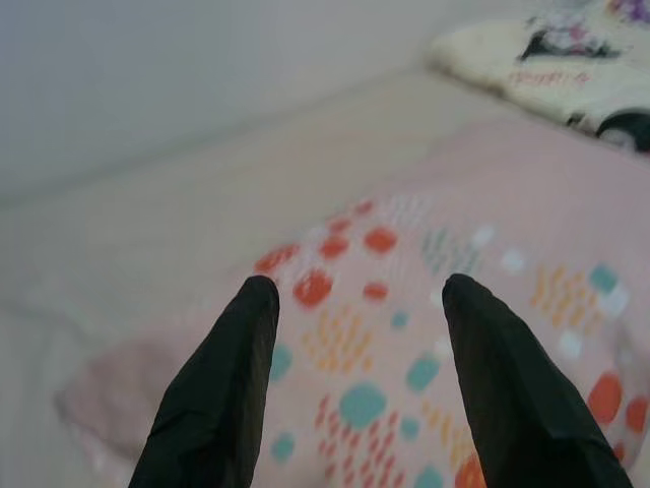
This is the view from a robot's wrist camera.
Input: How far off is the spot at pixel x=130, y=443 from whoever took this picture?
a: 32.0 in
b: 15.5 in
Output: b
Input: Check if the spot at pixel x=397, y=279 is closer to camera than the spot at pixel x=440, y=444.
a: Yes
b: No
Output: b
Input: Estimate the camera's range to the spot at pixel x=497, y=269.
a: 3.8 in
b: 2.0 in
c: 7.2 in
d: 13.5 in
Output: d
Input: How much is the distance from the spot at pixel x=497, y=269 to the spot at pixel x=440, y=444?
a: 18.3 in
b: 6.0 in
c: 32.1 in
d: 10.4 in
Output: b
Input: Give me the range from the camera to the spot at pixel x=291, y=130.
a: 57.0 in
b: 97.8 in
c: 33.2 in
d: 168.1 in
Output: c
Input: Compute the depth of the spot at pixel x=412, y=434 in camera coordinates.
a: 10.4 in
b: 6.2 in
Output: a
